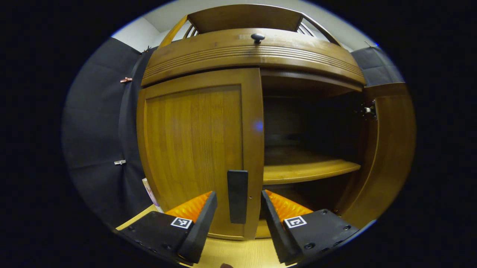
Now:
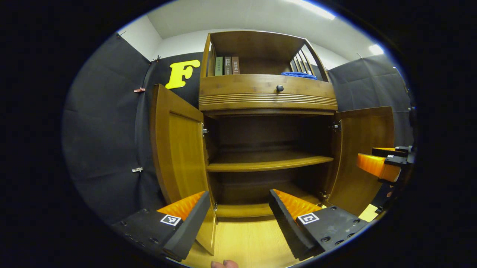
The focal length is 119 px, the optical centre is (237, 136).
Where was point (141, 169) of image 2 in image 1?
[123, 161]
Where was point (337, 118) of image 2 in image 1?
[367, 97]
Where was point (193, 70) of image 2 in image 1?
hidden
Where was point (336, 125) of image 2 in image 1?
[368, 109]
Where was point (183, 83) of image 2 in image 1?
hidden
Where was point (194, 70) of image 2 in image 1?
hidden
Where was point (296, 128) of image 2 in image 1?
[303, 117]
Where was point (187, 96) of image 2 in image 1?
hidden
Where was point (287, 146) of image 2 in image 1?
[290, 143]
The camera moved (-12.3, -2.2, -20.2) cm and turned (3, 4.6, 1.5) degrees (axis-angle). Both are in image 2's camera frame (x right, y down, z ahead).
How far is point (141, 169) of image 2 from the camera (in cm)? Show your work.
Match in image 1: (123, 161)
Lens distortion: too large to triangulate
Depth ≈ 68.7 cm
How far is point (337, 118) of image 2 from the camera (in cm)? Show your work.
Match in image 1: (367, 97)
Lens distortion: too large to triangulate
Depth ≈ 36.1 cm
